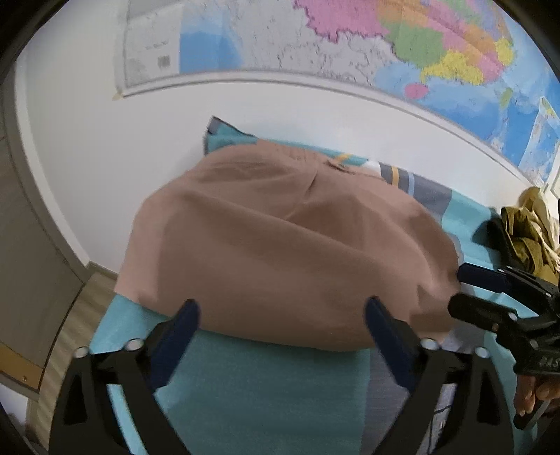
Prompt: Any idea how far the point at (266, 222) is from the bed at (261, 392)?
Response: 13.2 cm

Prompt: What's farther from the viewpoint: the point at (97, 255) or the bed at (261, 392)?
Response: the point at (97, 255)

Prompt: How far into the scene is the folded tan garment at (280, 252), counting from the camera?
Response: 15.9 cm

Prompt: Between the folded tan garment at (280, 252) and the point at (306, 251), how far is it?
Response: 1.9 cm

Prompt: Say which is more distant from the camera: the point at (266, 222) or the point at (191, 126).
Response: the point at (191, 126)

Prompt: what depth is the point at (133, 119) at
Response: 32.2 cm

